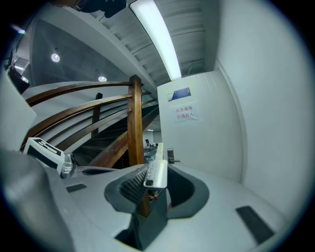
[request] Is the camera closer to the door at pixel x=202, y=128 than to the key at pixel x=155, y=177?
[reply] No
[request] Is the spot at pixel x=220, y=123 nearer to the point the photo was taken from than the spot at pixel x=119, y=107?
[reply] Yes
[request] camera to the spot at pixel x=160, y=87 distance pls
(Unit: m) Just the number.
[reply] 0.964
[request] If I'm looking through this camera, how far away is the spot at pixel x=166, y=172? (Unit: m) Just the number.
[reply] 0.096
[request] What's the distance from my viewpoint to the spot at pixel x=191, y=160? (Unit: m) Just the number.
[reply] 0.702
[request] Nearer to camera: the spot at pixel x=140, y=188, or the spot at pixel x=174, y=114?
[reply] spot at pixel x=140, y=188
